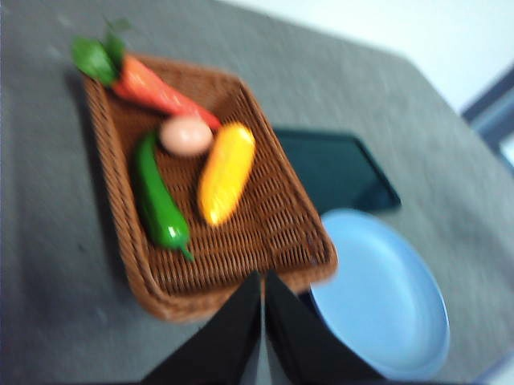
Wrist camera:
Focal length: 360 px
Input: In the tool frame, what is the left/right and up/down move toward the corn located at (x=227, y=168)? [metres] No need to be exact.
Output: In the end effector's frame, pointing the fingers straight at the corn located at (x=227, y=168) calls for a shift of 0.04 m to the left and 0.04 m down.
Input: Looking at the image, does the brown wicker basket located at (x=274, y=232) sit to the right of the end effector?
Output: Yep
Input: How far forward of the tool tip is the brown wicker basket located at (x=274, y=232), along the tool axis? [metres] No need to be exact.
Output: It's 0.25 m.
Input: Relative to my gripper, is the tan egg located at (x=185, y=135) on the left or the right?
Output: Left.
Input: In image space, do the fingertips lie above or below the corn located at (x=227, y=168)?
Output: The fingertips appear below the corn located at (x=227, y=168) in the photo.
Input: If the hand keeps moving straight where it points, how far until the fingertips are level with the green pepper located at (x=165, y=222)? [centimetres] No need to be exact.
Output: 18 cm more.
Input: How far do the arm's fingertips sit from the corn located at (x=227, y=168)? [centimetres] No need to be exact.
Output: That's about 25 cm.
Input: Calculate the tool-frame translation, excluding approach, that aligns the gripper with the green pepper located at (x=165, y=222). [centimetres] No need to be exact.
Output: The sideways and vertical offset from the gripper's axis to the green pepper located at (x=165, y=222) is 9 cm to the left and 6 cm down.
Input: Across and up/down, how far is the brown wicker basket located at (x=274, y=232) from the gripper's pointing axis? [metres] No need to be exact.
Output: Aligning the claw with the brown wicker basket located at (x=274, y=232) in the tool frame takes 0.01 m to the right and 0.11 m down.
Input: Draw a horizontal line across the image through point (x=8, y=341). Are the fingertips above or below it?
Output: In the image, the fingertips are above point (x=8, y=341).
